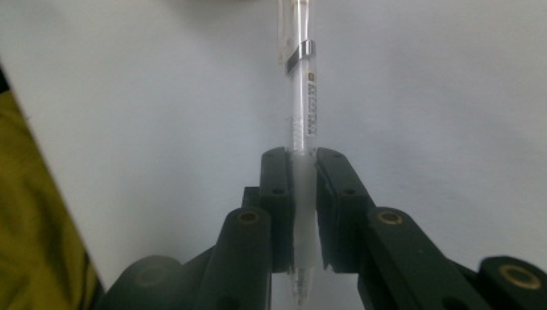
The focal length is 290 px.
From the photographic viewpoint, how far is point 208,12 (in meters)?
0.195

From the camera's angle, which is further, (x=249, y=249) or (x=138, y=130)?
(x=138, y=130)

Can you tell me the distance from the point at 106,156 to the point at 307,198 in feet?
0.489

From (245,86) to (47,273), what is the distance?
8.85 inches

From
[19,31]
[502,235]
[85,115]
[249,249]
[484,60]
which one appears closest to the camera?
[249,249]

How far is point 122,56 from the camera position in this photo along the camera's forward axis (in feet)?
0.650

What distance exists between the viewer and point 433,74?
0.521 ft

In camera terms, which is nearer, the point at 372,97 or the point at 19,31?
the point at 372,97

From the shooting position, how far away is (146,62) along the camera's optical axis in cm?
19.4

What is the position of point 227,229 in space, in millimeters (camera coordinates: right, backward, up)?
(-10, -64, -17)

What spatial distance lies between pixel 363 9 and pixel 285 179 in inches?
5.75

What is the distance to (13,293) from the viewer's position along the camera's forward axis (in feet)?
0.754

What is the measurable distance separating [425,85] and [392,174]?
54mm

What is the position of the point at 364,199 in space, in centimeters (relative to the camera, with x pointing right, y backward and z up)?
(2.3, -7.1, -1.1)

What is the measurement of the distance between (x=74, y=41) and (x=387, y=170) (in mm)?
232

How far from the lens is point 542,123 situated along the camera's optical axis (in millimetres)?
144

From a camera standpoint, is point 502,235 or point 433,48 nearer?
point 502,235

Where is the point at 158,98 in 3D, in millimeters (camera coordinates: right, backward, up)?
(-74, -185, 36)

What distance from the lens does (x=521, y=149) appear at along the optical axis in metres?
0.143

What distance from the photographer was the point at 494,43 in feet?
0.517

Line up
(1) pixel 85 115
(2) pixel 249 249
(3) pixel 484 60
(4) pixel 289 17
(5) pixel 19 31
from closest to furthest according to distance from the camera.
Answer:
(2) pixel 249 249, (4) pixel 289 17, (3) pixel 484 60, (1) pixel 85 115, (5) pixel 19 31

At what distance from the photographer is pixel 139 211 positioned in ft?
0.551
